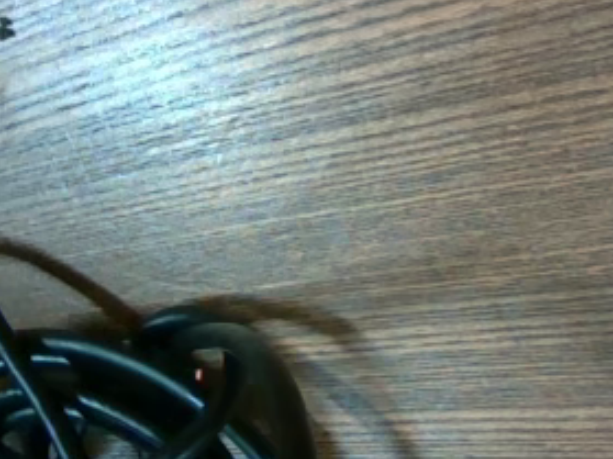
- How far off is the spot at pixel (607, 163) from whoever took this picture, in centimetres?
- 13.0cm.
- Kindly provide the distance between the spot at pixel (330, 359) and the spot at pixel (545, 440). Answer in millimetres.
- 49mm.
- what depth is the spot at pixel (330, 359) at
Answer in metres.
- 0.161m.
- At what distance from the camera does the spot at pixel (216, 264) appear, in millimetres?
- 166mm.
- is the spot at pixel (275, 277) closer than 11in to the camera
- Yes.
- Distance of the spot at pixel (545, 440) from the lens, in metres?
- 0.148m.
